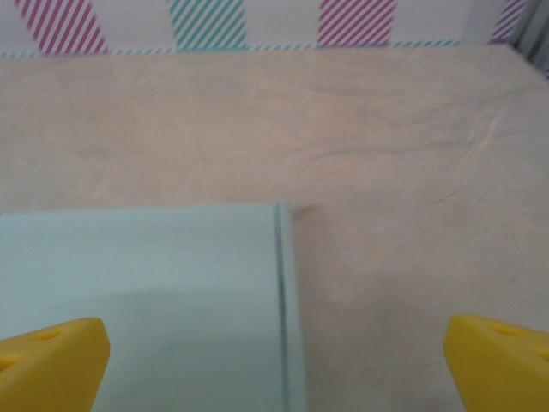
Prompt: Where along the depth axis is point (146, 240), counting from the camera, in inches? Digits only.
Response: 6.1

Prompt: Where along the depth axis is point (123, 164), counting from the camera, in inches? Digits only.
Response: 10.1

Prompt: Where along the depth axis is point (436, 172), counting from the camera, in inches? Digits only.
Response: 9.5

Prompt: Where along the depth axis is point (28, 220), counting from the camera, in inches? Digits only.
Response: 6.5

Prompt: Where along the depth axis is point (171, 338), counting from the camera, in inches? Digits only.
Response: 4.9

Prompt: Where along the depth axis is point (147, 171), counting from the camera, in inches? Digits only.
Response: 9.9

